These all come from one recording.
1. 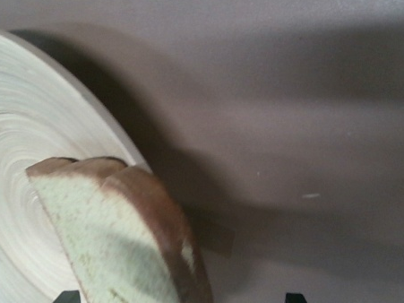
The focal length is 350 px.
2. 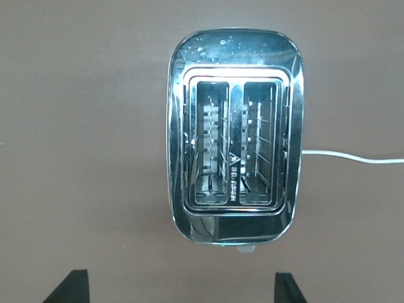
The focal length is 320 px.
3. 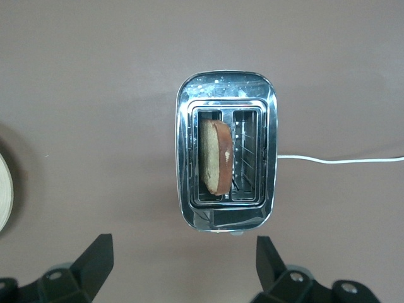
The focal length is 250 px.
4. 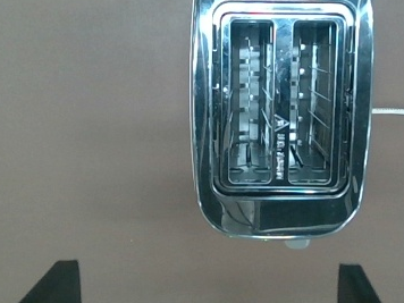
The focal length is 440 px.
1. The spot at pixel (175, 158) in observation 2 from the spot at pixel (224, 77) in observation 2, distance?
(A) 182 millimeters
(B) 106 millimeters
B
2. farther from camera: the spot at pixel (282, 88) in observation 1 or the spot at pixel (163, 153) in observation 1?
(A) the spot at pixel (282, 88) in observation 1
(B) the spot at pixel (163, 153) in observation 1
B
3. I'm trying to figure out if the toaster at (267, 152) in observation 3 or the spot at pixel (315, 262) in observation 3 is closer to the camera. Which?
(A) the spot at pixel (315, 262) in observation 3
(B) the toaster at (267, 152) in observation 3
B
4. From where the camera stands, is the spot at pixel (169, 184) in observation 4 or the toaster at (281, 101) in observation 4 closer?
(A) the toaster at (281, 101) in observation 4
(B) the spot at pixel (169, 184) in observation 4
A
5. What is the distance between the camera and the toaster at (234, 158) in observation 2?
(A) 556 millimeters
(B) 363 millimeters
B
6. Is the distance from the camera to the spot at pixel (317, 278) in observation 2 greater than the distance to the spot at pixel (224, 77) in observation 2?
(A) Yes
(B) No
A
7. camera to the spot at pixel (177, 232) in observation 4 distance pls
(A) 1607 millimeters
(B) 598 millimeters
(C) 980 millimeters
B
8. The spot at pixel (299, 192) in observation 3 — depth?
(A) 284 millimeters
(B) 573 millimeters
B
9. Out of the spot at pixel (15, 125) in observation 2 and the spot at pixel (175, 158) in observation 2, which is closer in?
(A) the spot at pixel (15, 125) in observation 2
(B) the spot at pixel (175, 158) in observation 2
B
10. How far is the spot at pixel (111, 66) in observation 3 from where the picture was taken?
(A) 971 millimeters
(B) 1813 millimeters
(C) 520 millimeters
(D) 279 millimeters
C
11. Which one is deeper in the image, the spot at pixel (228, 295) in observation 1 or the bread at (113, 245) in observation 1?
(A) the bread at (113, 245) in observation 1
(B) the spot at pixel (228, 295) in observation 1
B
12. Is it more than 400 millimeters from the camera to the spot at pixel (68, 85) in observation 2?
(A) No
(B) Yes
B
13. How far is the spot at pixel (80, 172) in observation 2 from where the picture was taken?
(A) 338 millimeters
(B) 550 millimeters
B
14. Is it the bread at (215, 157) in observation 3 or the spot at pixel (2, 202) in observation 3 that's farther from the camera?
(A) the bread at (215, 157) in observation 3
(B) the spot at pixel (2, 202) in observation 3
B
